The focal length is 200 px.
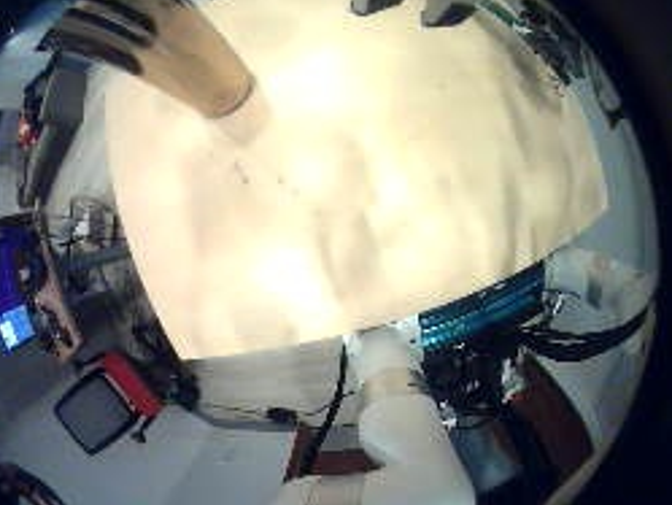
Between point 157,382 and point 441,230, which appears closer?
point 441,230

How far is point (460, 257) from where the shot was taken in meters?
0.287

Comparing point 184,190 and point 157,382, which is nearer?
point 184,190

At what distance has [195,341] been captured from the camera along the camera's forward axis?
1.039 ft

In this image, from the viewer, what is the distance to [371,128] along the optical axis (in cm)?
25.6

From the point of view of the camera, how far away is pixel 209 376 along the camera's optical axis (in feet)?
3.804

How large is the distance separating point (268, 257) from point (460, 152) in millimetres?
323

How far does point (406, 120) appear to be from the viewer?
254 millimetres

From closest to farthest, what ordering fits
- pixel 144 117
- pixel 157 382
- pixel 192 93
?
1. pixel 192 93
2. pixel 144 117
3. pixel 157 382

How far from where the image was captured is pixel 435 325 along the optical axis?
1.187 ft

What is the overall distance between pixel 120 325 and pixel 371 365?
1.967m

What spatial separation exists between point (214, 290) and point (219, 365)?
4.161 ft

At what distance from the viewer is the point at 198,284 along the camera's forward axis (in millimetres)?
294

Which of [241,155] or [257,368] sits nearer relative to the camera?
[241,155]

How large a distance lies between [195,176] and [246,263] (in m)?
0.168

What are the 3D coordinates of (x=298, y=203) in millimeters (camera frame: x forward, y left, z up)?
(274, 50, 68)

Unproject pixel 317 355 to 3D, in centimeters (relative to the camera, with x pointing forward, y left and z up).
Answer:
(111.5, 9.2, -61.0)

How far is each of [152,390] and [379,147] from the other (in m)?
1.685

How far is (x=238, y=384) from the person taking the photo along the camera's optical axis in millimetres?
1166

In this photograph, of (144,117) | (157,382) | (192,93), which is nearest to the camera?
(192,93)

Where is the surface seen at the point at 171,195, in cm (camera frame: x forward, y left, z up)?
(26.6, 27.6, 10.4)

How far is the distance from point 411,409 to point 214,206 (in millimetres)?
369

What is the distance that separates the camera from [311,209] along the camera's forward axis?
0.902 ft
